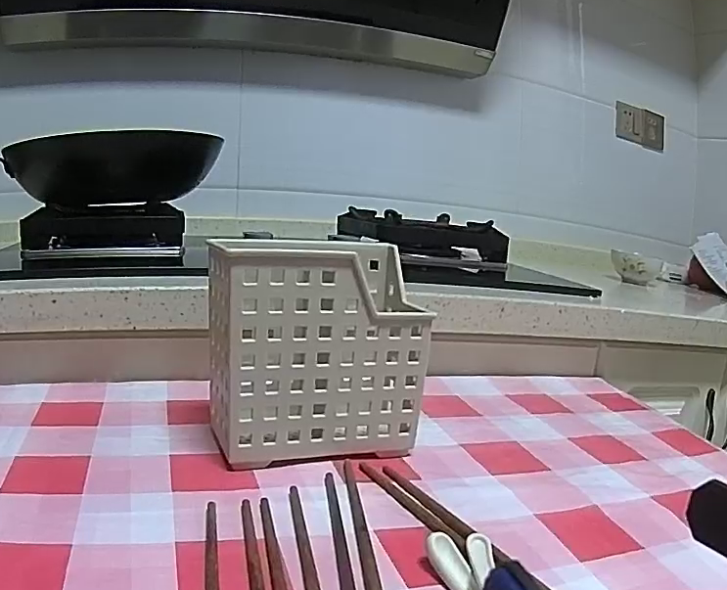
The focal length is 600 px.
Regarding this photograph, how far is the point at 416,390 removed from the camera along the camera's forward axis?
16.93 inches

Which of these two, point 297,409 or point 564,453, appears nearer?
point 297,409

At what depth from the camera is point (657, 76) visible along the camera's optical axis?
4.574 ft

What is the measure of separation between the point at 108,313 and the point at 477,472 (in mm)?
342

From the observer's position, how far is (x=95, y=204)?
0.731 meters

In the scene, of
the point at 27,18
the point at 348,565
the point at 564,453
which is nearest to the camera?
the point at 348,565

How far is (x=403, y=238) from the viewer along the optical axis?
2.751ft

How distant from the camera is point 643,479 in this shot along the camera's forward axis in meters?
0.432

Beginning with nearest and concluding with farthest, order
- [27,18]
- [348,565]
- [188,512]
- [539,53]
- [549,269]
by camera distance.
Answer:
[348,565]
[188,512]
[27,18]
[549,269]
[539,53]

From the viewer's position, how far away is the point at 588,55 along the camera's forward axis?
1.318m

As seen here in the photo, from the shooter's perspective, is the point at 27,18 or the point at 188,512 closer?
the point at 188,512

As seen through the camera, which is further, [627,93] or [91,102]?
[627,93]

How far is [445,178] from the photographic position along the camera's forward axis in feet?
4.114

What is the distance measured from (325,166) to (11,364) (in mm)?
780

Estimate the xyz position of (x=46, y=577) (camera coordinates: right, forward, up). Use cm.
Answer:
(-15.1, 24.0, -13.5)

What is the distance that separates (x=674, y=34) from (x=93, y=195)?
151.9cm

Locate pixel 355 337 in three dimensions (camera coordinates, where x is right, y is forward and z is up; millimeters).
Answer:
(-5, 401, -28)

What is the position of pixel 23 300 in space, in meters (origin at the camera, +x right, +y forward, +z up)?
(-0.299, 0.479, 0.003)

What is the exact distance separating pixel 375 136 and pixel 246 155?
260mm

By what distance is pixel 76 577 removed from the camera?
9.66 inches

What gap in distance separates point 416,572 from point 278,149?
96.0cm

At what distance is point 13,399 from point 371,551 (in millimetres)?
363

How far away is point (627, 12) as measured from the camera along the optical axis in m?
1.338
